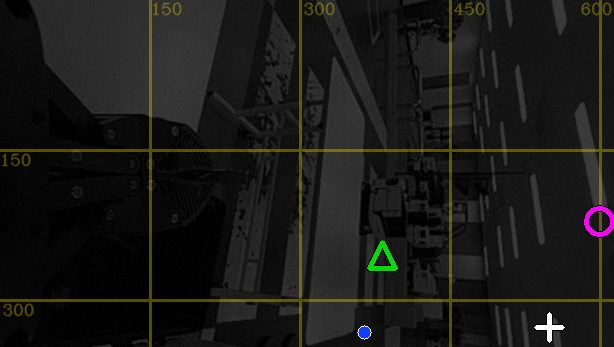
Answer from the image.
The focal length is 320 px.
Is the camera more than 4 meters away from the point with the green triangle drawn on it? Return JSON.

{"answer": true}

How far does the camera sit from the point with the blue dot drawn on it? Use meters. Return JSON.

{"answer_m": 4.45}

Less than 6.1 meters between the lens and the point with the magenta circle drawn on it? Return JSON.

{"answer": true}

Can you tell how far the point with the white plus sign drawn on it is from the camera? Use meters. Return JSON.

{"answer_m": 4.91}

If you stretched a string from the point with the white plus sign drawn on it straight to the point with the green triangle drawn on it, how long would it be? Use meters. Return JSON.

{"answer_m": 2.75}

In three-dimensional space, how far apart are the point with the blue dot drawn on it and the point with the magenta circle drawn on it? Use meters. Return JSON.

{"answer_m": 3.10}

